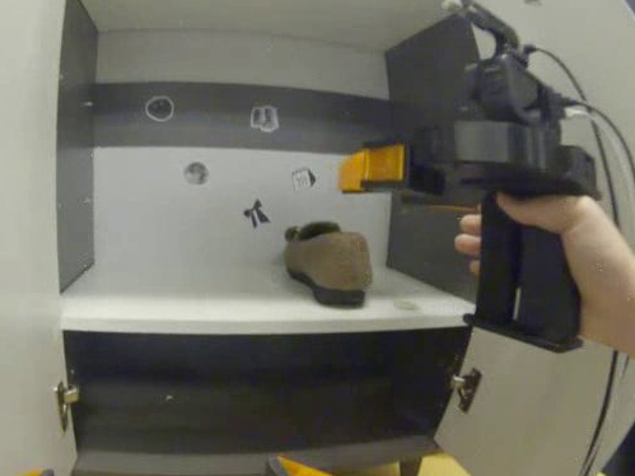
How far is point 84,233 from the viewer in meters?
0.473

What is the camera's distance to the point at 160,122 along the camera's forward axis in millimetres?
562

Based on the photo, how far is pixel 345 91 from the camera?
664mm

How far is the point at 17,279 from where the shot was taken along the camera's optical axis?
0.693 ft

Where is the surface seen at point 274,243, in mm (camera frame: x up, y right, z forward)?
(-11, -71, 665)

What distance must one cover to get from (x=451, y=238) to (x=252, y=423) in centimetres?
37.1

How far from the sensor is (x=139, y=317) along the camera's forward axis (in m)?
0.341

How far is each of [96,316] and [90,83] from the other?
39.6 centimetres

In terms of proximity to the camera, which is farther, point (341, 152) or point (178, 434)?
point (341, 152)

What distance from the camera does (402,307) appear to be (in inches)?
18.04

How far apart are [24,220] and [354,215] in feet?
1.804

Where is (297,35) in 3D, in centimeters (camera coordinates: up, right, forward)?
(37.6, 0.0, 60.3)

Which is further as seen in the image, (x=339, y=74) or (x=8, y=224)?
(x=339, y=74)

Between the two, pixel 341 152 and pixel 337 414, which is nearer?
pixel 337 414

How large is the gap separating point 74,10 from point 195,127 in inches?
10.71

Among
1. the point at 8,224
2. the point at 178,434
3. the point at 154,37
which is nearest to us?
the point at 8,224

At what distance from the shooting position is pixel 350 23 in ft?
1.817

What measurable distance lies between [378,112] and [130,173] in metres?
0.439

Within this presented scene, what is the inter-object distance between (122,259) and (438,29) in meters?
0.643

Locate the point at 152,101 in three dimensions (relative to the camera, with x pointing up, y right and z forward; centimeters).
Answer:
(24.2, -23.3, 55.0)

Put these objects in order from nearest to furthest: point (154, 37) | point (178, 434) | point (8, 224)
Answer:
point (8, 224) → point (178, 434) → point (154, 37)

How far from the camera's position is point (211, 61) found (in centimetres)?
57.3

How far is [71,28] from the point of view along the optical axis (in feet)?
1.187
